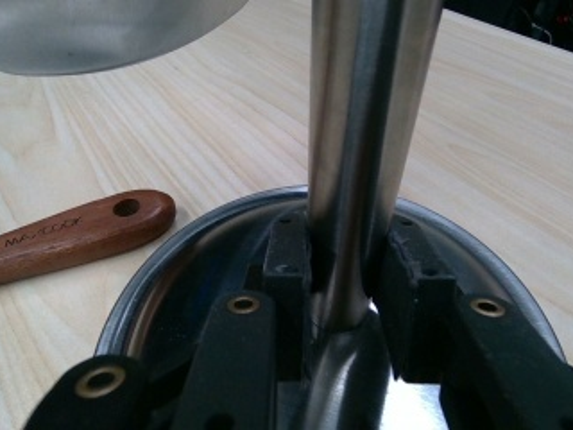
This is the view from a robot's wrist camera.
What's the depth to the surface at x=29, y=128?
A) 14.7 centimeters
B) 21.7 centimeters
B

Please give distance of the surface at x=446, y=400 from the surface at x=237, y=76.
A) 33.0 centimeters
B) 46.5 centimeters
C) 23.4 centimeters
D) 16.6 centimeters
C

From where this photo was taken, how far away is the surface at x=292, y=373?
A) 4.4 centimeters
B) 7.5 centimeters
B

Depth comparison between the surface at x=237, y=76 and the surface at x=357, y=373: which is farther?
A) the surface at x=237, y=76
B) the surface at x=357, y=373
A

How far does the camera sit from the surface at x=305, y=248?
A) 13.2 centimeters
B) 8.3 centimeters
B

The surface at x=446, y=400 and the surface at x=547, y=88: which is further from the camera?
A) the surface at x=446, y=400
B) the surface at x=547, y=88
B

